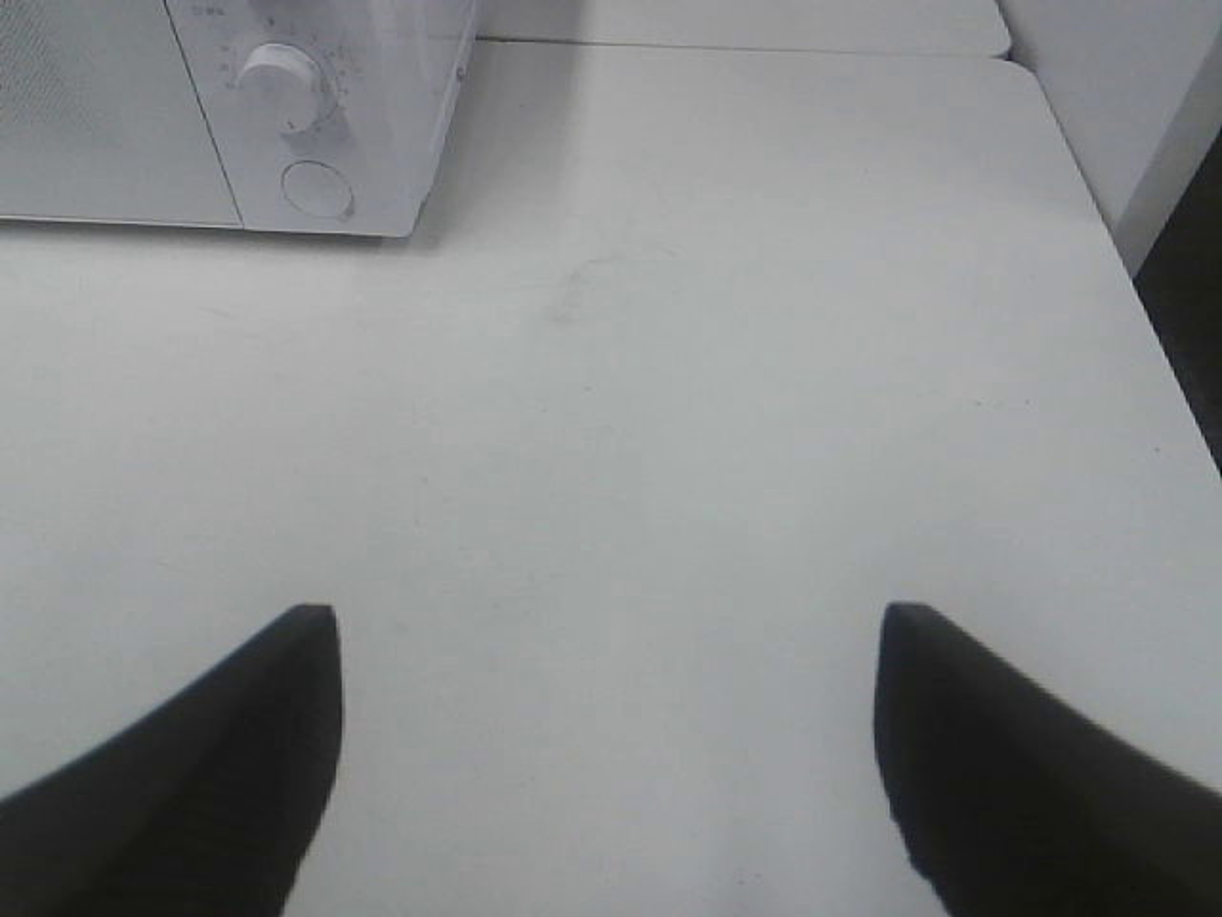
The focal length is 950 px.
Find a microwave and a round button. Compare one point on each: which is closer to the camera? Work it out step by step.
Microwave: at (281, 115), depth ≈ 44.8 cm
Round button: at (316, 190), depth ≈ 49.9 cm
Compare the depths: 44.8 < 49.9
Answer: microwave
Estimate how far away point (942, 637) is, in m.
0.10
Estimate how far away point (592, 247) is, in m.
0.54
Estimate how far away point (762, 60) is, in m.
0.67
